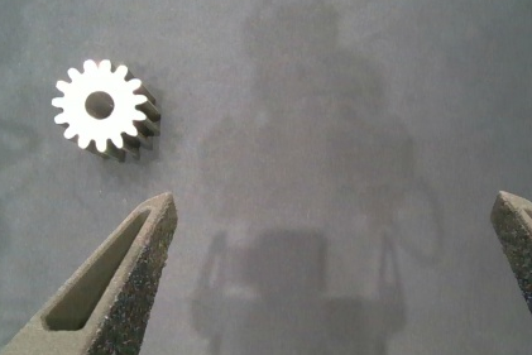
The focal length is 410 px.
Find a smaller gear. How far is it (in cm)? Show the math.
Location: (109, 118)
Edges: (75, 140), (137, 79)
Span in the image = √((137 − 75)² + (140 − 79)²) = 87 px
Physical span ≈ 4.8 cm
Depth = focal length × physical span ÷ span in the image = 410 × 4.8 ÷ 87 = 22.6 cm
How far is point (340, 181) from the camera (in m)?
0.26
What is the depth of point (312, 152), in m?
0.26
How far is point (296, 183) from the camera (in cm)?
26.0
